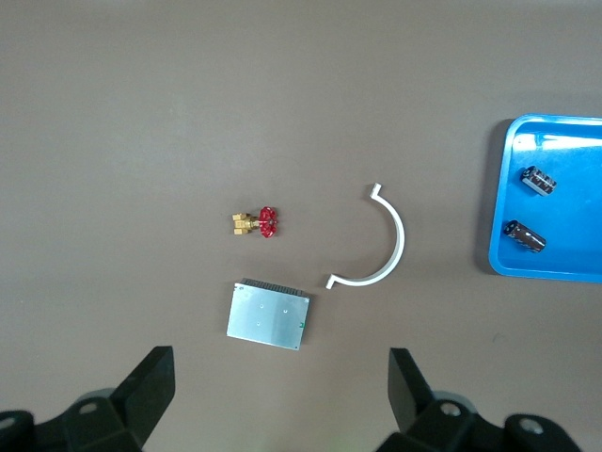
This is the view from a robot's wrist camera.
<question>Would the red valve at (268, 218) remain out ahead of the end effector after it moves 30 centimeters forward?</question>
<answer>yep</answer>
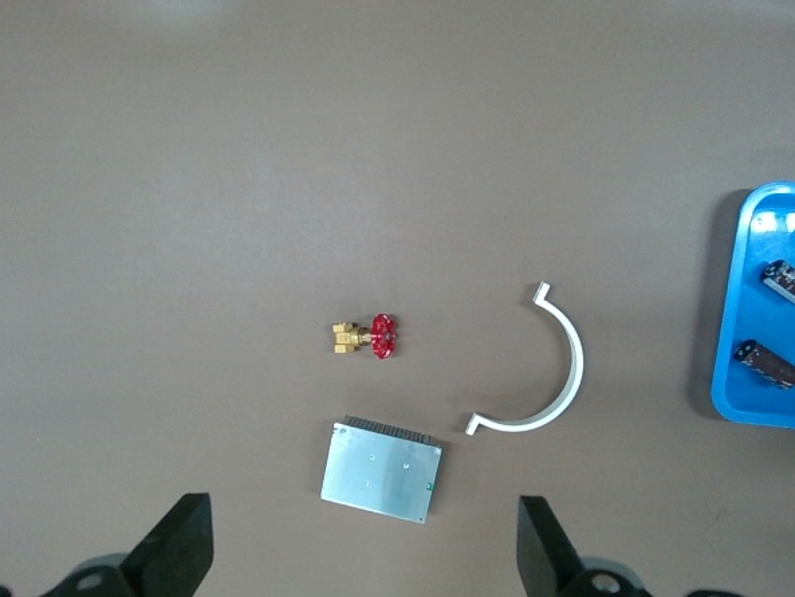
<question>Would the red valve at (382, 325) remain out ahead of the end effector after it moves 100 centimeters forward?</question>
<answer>nope</answer>
